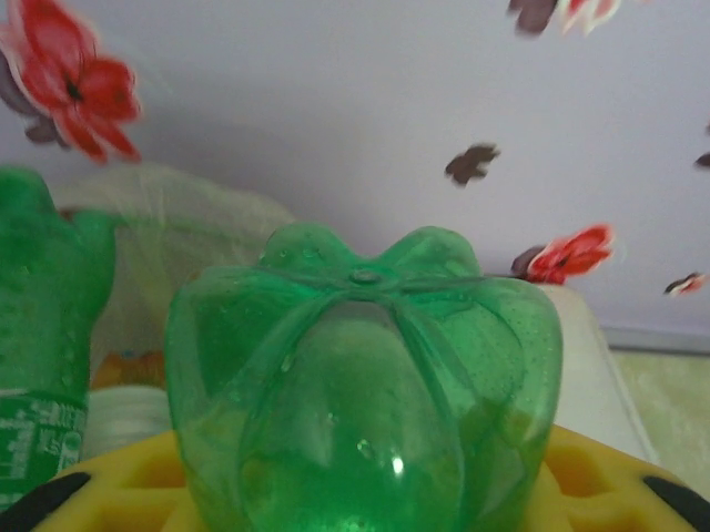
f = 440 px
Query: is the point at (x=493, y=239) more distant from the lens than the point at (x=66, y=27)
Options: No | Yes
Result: Yes
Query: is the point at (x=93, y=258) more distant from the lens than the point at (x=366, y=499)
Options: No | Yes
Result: Yes
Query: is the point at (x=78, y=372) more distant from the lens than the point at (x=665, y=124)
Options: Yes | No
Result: No
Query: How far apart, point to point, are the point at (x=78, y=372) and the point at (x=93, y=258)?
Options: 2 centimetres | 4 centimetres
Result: 4 centimetres
